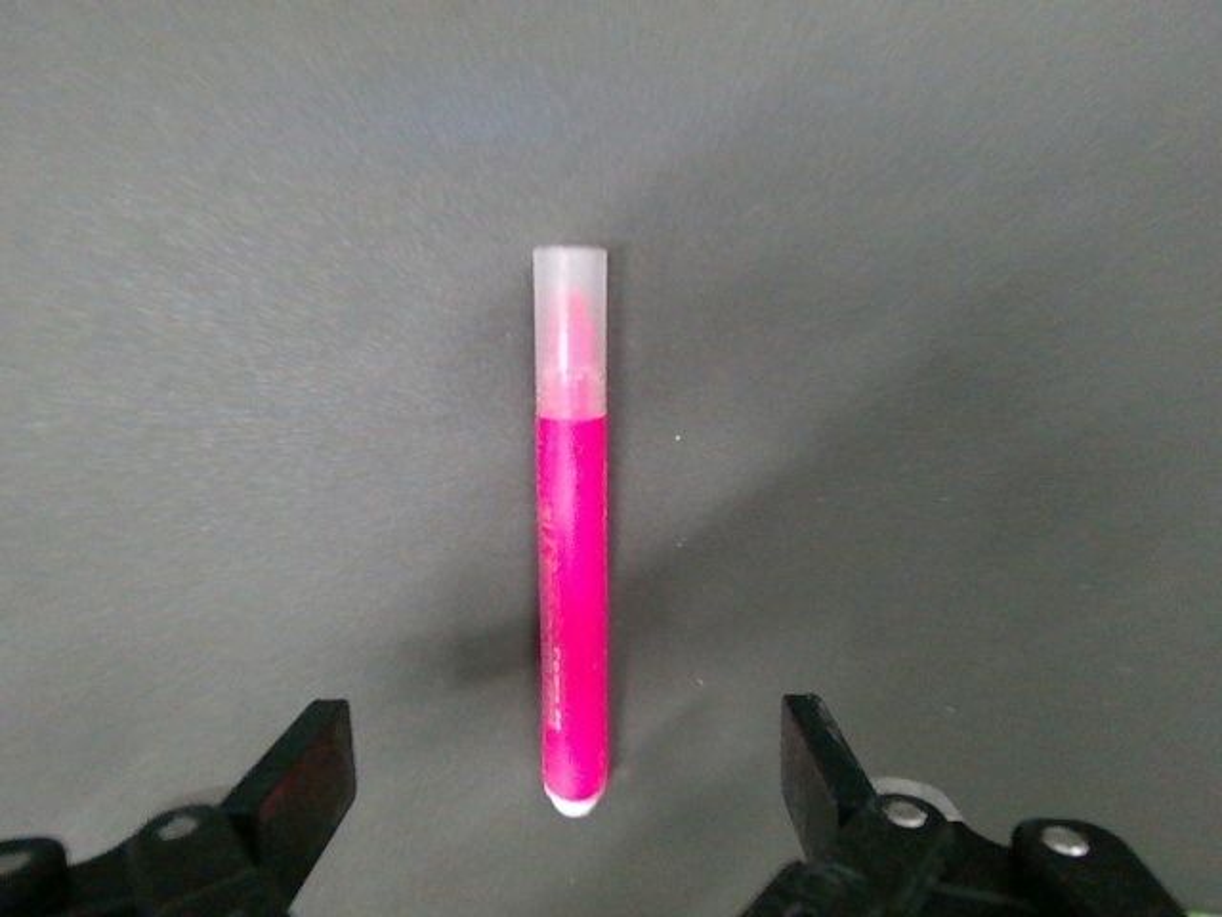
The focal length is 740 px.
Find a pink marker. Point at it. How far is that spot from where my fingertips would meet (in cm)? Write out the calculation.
Where the fingertips would meet: at (570, 746), depth ≈ 16.4 cm
Pink marker: at (569, 276), depth ≈ 16.3 cm
Forward = object depth - fingertip depth = 16.3 - 16.4 = -0.1 cm
Right of the fingertips ≈ 0.0 cm
Down from the fingertips ≈ -10.4 cm
Distance = √(forward² + right² + down²) = √((-0.1)² + 0.0² + (-10.4)²) = 10.4 cm
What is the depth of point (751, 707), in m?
0.194
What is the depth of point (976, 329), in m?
0.177
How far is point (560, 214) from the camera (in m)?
0.164
